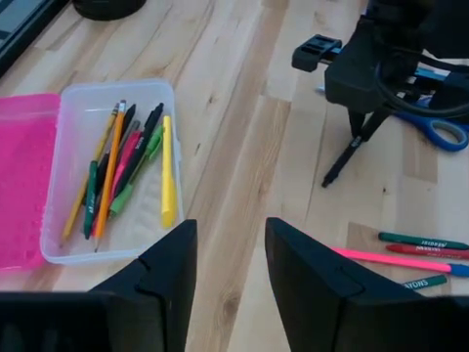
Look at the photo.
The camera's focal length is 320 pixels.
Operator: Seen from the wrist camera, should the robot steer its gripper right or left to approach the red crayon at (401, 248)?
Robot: Right.
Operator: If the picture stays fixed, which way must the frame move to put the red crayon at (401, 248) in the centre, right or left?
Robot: Right.
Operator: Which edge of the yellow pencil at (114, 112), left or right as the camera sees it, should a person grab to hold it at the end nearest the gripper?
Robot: Right.
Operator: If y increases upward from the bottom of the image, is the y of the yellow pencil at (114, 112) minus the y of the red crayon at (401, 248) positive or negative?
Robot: Positive.
